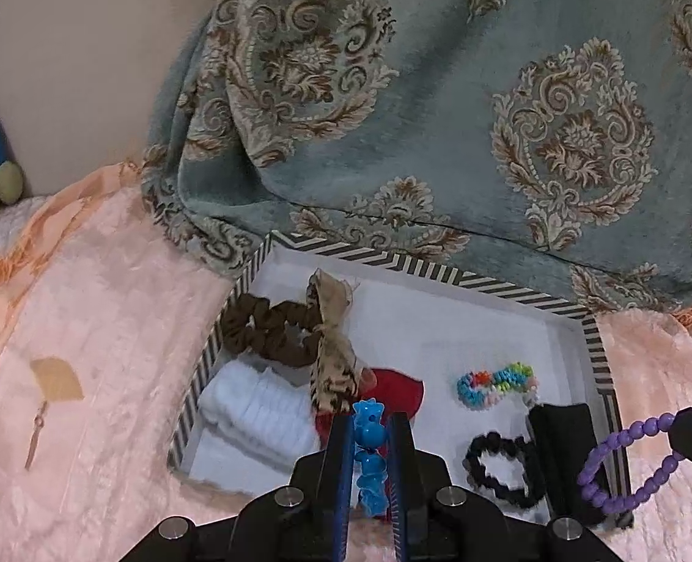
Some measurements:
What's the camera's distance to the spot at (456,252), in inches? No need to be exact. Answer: About 15 in.
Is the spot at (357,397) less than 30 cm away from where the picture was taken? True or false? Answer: True
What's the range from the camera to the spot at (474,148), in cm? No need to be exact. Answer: Looks like 35 cm.
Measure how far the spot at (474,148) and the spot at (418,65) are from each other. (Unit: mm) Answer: Somewhere around 103 mm.
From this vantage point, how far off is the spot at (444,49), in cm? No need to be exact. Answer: I'd say 31 cm.
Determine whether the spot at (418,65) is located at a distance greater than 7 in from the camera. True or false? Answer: True
